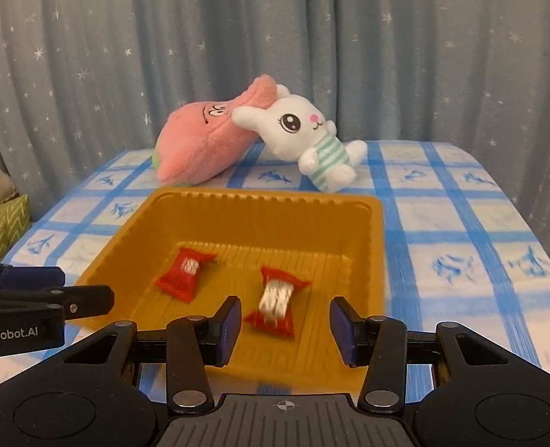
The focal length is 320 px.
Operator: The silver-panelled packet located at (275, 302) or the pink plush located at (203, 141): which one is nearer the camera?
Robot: silver-panelled packet
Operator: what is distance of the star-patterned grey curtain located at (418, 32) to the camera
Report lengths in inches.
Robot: 22.0
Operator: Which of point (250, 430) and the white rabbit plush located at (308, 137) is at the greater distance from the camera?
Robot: white rabbit plush located at (308, 137)
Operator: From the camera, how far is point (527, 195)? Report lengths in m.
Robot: 0.715
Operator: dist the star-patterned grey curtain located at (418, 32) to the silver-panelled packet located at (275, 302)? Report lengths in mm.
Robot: 625
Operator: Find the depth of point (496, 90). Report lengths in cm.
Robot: 57.4
